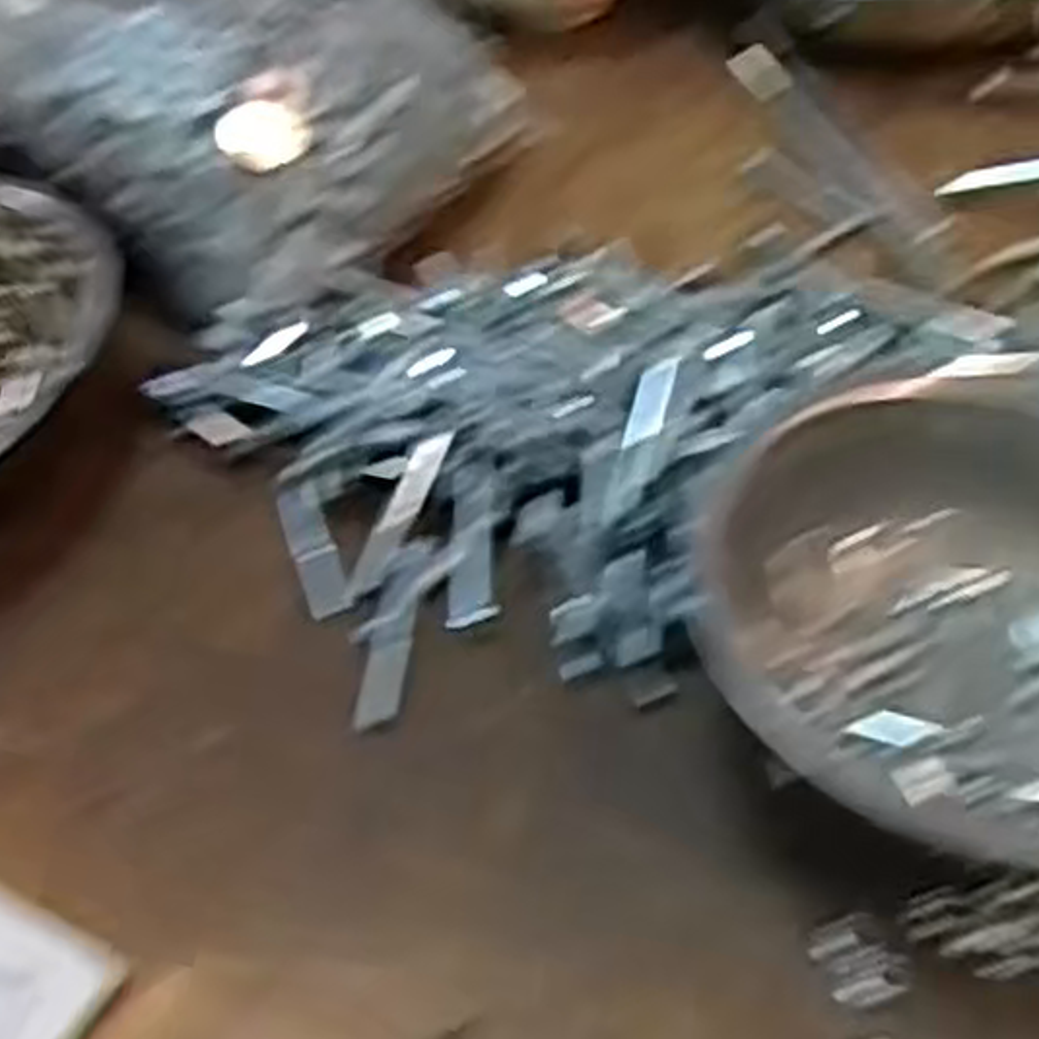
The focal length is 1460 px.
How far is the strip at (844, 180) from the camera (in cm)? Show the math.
Opposite edges: (736, 52), (954, 284)
True size ~ 15.6 cm
Apparent size = sqrt((954 - 736)**2 + (284 - 52)**2) = 318 px
Distance = focal length * true size / apparent size = 1460 * 15.6 / 318 = 71.6 cm
